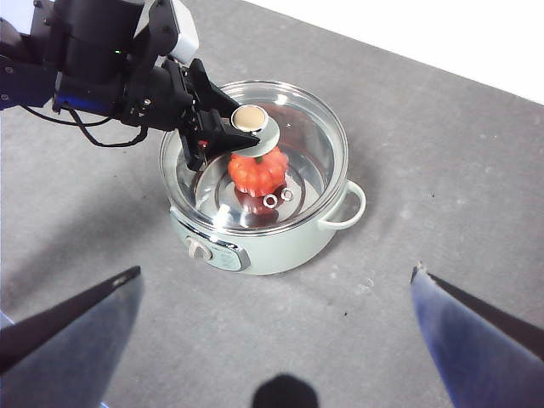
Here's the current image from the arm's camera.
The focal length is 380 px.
Which way should I jog the tool to line it up with the orange pumpkin at (257,174), left or right?
left
Please tell me the depth of the pot at (256,246) as seen from the camera. Roughly is fine.
44 cm
Report the distance the orange pumpkin at (257,174) lies ahead of the fingertips along the gripper's heading. Roughly is fine.
37 cm
